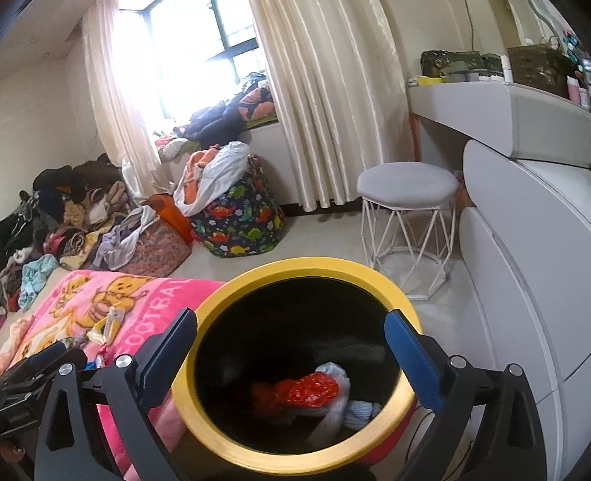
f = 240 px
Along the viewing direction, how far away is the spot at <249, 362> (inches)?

13 in

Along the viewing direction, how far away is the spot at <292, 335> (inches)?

14 in

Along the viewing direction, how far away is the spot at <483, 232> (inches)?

18 in

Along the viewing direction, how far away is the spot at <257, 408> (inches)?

12 in

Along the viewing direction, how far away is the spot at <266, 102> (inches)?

48 in

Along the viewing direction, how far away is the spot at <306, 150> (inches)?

47 in

